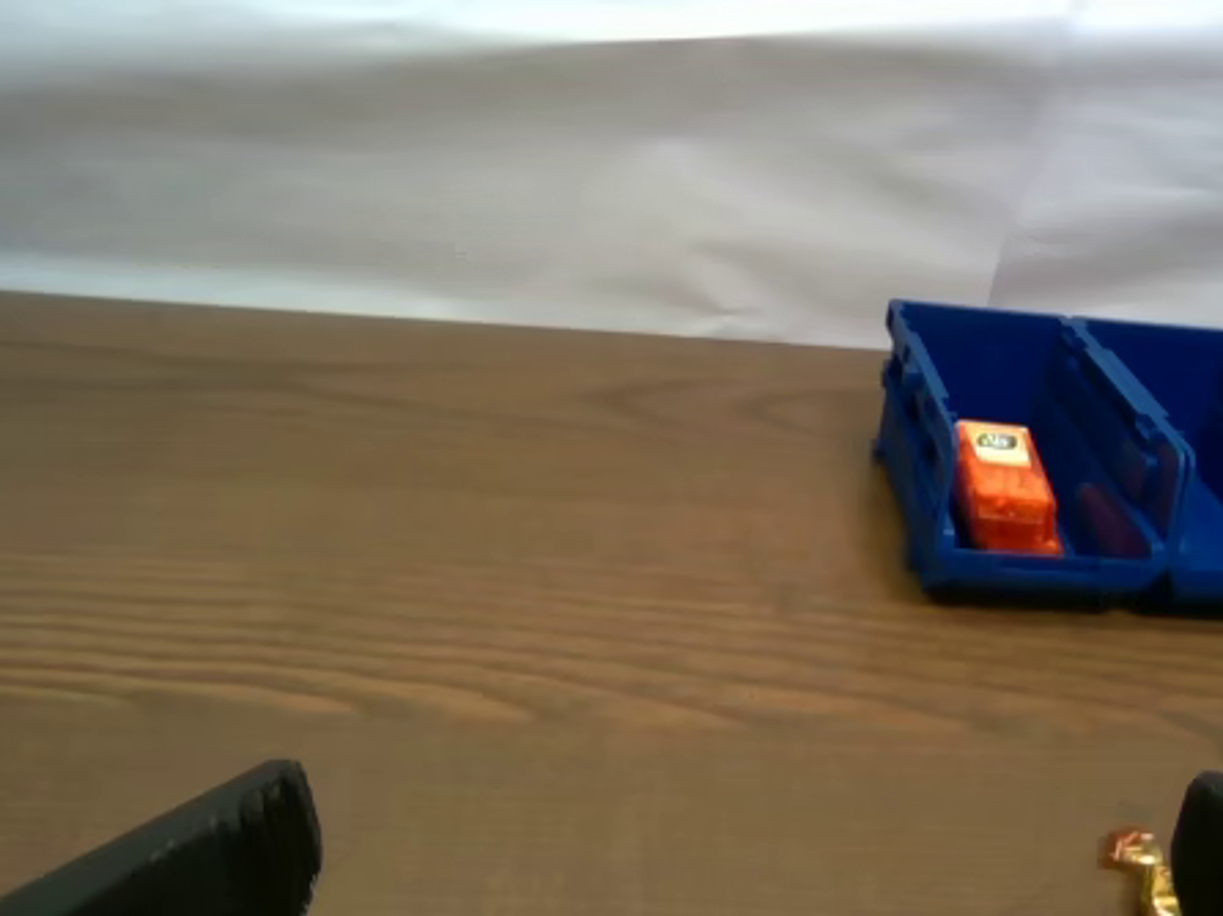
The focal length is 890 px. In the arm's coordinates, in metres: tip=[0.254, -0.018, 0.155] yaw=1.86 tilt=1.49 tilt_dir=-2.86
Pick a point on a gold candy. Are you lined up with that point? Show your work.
Gold candy: at (1133, 848)
Where the gripper would land if lowered straight down: below the image
Gap right in the image ≈ 0.140 m
Gap up in the image ≈ 0.130 m
Image right, in the arm's axes = (cos(yaw), sin(yaw)) = (cos(1.86), sin(1.86)) = (-0.285, 0.958)
Image up, in the arm's axes = (-sin(yaw), cos(yaw)) = (-0.958, -0.285)
Move = gap right × image right + gap up × image up = 0.140 × (-0.285, 0.958) + 0.130 × (-0.958, -0.285) = (-0.164, 0.097) m
Target = tip + move = (0.254, -0.018) + (-0.164, 0.097) = (0.090, 0.079) m
Length of the move = √((-0.164)² + 0.097²) = 0.191 m
Lined up (within 0.02 m)? 0.191 ≥ 0.02, so no
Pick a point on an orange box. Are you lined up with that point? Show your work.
Orange box: at (1004, 484)
Where the gripper would land if lowered straight down: below the image
Gap right in the image ≈ 0.118 m
Gap up in the image ≈ 0.284 m
Image right, in the arm's axes = (cos(yaw), sin(yaw)) = (cos(1.86), sin(1.86)) = (-0.285, 0.958)
Image up, in the arm's axes = (-sin(yaw), cos(yaw)) = (-0.958, -0.285)
Move = gap right × image right + gap up × image up = 0.118 × (-0.285, 0.958) + 0.284 × (-0.958, -0.285) = (-0.306, 0.032) m
Target = tip + move = (0.254, -0.018) + (-0.306, 0.032) = (-0.052, 0.014) m
Length of the move = √((-0.306)² + 0.032²) = 0.308 m
Lined up (within 0.02 m)? 0.308 ≥ 0.02, so no
